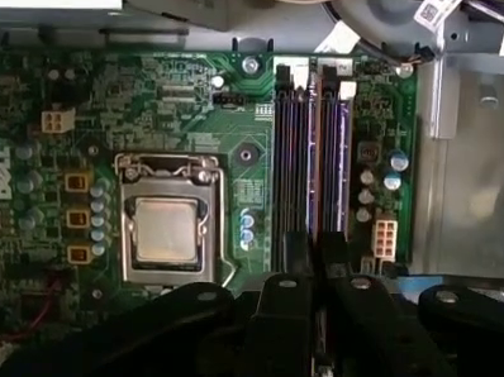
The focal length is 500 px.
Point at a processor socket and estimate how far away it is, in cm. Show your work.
Pixel: (171, 192)
Edges: (122, 219), (222, 219)
Size in the image = 222 - 122 = 100 px
Actual size ≈ 4.9 cm
Depth = focal length * actual size / size in the image = 500 * 4.9 / 100 = 24.5 cm
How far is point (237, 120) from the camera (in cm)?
24.1
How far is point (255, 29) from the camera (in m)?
0.244
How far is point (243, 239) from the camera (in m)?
0.249
